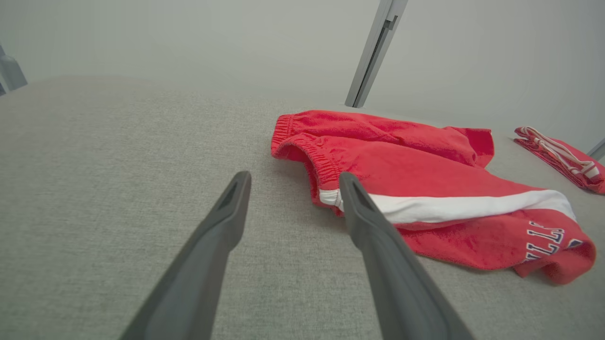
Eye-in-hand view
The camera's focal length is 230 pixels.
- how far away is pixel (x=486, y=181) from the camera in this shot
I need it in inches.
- Approximately 8.8 inches.
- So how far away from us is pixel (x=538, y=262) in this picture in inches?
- Somewhere near 7.3 inches.
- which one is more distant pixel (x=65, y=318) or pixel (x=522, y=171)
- Pixel (x=522, y=171) is more distant.
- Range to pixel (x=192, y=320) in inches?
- It's 2.0 inches away.
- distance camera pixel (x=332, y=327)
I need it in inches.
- About 5.8 inches.
